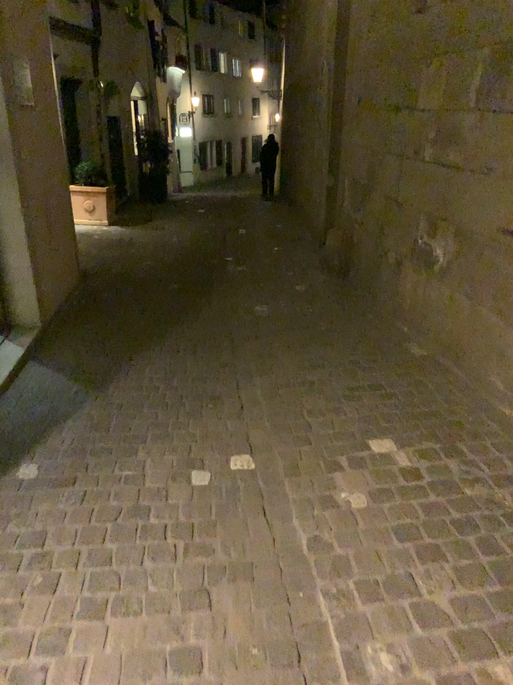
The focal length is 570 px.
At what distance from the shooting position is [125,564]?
73.0 inches

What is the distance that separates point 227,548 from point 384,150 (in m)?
3.25

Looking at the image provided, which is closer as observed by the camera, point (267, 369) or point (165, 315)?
point (267, 369)

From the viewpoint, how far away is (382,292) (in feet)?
14.3

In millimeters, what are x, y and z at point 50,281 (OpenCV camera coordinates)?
(-1487, -392, 4133)

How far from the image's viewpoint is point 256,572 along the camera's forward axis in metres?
1.84

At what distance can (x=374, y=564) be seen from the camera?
187 cm

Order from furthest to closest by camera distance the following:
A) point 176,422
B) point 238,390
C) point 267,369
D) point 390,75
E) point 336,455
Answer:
point 390,75
point 267,369
point 238,390
point 176,422
point 336,455

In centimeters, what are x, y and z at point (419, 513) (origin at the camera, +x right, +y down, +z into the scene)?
(60, 65, 209)

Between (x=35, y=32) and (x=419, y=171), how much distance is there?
285 cm

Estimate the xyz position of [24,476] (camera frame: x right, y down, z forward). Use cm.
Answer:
(-93, 57, 229)

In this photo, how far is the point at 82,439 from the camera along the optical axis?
8.46 ft

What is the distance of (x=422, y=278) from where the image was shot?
362 centimetres

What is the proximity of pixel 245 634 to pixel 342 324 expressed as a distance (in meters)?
2.67

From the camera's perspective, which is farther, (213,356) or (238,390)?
(213,356)

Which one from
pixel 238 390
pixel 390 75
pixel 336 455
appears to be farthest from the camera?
pixel 390 75

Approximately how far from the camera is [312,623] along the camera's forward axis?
1.66 m

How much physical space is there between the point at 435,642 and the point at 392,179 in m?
3.19

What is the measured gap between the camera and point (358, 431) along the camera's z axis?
2670 millimetres

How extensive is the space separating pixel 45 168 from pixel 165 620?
3.42 metres

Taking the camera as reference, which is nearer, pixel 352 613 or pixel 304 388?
pixel 352 613

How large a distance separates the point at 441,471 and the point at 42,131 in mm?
3496

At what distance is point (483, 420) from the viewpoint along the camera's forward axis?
2725 mm
